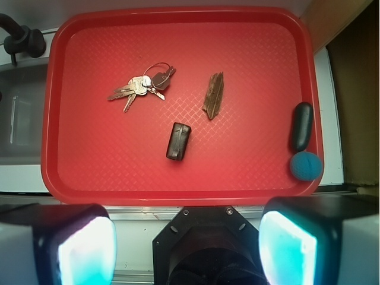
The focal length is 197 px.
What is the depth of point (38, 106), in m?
0.324
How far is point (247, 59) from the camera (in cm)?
31.0
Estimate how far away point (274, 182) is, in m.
0.289
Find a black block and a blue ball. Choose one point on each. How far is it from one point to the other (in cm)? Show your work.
Black block: at (178, 140), depth: about 27.1 cm
Blue ball: at (306, 165), depth: about 26.3 cm
Difference in the image plane: about 18.0 cm
Depth difference = 27.1 - 26.3 = 0.8 cm
Total distance = sqrt(difference in the image plane^2 + depth difference^2) = sqrt(18.0^2 + 0.8^2) = 18.0 cm
